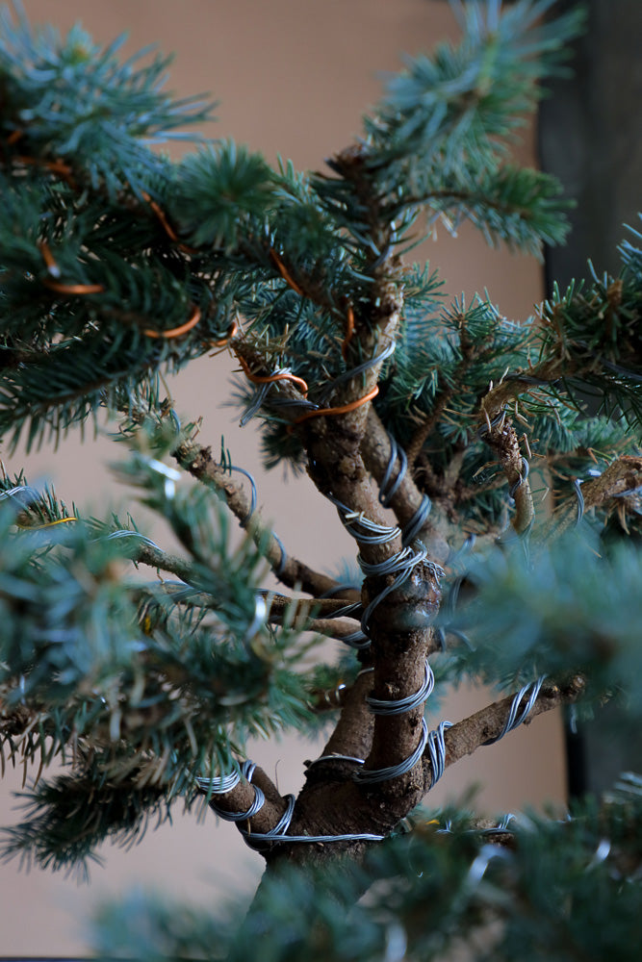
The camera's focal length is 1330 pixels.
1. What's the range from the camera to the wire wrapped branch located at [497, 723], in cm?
61.5
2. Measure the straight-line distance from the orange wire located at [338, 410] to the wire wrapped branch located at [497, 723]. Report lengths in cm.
18.5
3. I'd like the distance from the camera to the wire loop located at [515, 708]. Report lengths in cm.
60.9
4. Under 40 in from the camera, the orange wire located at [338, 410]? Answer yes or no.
Yes.
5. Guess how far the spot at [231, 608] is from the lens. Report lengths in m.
0.444
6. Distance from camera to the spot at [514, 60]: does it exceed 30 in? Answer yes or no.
No.
